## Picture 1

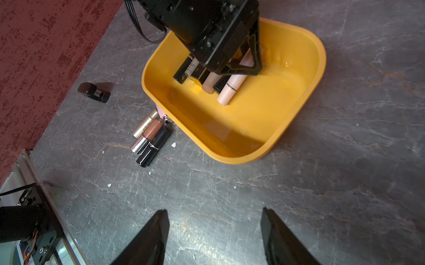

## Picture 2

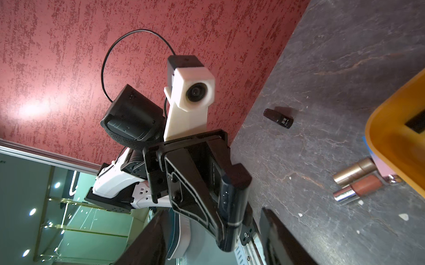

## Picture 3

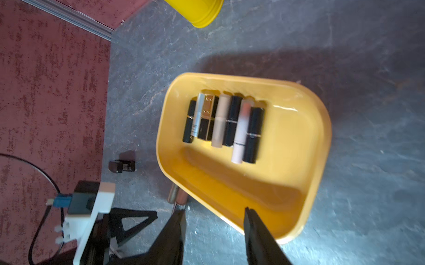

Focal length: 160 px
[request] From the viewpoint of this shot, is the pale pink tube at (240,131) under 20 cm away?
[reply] nope
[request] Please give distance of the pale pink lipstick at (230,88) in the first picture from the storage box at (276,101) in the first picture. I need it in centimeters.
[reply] around 7 cm
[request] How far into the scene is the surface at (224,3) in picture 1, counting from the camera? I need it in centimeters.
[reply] around 14 cm
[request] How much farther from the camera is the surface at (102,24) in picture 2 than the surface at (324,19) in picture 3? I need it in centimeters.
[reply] 32 cm
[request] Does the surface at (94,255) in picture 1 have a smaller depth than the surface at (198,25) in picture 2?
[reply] yep
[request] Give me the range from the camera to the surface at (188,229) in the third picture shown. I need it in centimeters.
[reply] around 32 cm
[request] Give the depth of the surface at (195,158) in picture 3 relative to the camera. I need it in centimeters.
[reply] around 31 cm
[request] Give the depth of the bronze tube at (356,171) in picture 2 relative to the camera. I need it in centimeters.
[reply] around 27 cm
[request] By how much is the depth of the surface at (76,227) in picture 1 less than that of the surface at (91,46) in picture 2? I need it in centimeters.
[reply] 22 cm
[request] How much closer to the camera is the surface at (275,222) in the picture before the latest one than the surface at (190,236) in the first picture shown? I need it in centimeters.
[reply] 14 cm
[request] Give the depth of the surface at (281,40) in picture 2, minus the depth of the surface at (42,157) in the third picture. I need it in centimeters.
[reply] 13 cm
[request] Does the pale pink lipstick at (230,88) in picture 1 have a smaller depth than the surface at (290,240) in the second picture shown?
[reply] nope
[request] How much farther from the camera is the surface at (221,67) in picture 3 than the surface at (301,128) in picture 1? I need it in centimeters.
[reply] 9 cm
